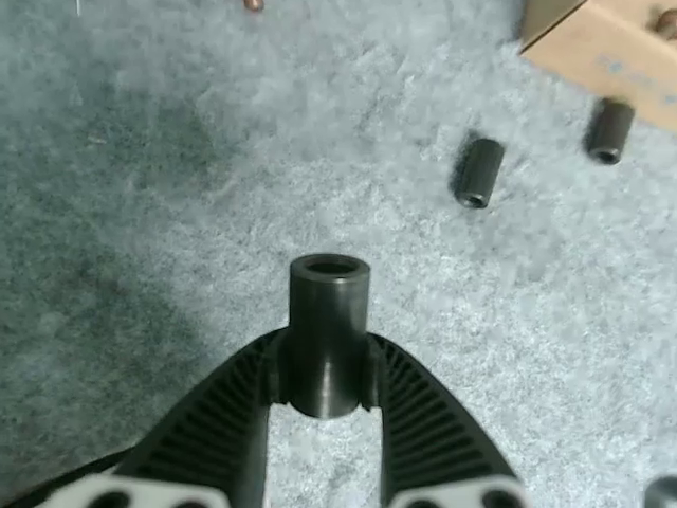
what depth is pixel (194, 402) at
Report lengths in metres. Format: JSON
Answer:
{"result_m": 0.092}
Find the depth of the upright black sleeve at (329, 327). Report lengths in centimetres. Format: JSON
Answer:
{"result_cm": 10.6}
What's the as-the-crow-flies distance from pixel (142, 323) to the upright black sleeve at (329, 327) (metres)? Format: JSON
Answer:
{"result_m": 0.126}
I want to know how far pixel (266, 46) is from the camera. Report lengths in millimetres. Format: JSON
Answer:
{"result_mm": 230}
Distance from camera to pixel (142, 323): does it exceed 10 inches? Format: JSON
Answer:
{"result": false}
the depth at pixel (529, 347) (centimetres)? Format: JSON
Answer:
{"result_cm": 25.9}
